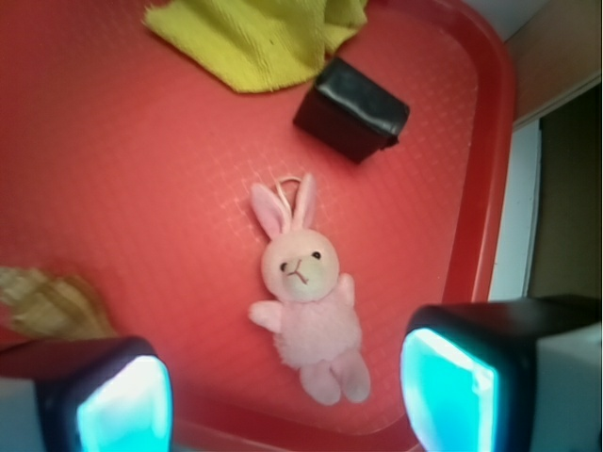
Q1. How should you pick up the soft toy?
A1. Gently, around its body.

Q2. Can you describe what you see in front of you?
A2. I see a red tray with a small pink plush rabbit lying on it, near a black block-shaped object. A yellow cloth is at the top, and a tan, ridged object that looks like a shell is at the left. My two gripper fingers, with glowing cyan patches, are visible at the bottom corners.

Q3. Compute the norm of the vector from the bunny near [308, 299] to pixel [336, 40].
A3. 15.4 cm

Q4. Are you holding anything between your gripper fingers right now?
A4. No, my gripper isn't holding anything.

